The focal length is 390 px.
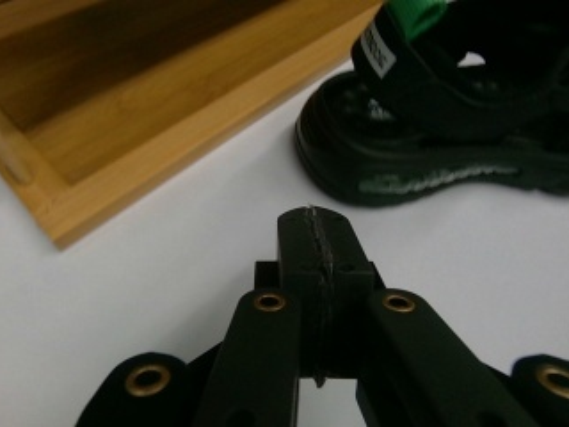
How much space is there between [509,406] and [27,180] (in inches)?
7.83

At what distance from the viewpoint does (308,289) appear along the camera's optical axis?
8.0 centimetres

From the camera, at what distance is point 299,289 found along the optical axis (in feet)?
0.262

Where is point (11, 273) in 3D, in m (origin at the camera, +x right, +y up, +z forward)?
(-0.118, -0.026, 0.163)

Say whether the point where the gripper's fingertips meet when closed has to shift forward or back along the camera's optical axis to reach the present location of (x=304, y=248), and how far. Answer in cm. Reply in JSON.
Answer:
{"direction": "back", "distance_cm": 2.5}

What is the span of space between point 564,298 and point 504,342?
39 millimetres

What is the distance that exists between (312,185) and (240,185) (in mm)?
36

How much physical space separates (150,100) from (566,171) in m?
0.217

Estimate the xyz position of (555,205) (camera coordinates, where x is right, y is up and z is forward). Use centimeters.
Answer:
(13.9, 0.4, 20.0)

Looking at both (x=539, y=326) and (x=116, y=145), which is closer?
(x=539, y=326)

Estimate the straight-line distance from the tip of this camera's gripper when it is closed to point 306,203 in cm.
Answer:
7.9

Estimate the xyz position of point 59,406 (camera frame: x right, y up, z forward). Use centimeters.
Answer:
(-8.2, -7.0, 13.8)

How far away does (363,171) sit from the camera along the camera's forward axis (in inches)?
6.79

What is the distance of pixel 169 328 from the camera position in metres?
0.155

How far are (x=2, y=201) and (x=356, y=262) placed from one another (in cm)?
18.2

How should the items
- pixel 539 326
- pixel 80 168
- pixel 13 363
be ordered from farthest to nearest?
pixel 80 168
pixel 539 326
pixel 13 363

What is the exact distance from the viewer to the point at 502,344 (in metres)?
0.160

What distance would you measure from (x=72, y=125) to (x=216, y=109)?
7.8 centimetres

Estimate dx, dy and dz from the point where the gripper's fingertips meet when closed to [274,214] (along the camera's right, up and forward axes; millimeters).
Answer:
(-12, 7, 74)

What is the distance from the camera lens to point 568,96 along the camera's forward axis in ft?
0.502

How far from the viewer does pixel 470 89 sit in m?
0.150

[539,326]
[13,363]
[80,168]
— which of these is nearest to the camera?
[13,363]

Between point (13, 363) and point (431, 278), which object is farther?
point (431, 278)

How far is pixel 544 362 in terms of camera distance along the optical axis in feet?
0.194

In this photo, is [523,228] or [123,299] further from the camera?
[523,228]

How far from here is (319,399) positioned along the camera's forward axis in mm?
145

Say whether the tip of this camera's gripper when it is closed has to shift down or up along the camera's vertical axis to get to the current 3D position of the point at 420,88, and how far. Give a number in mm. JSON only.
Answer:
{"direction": "up", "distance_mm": 56}
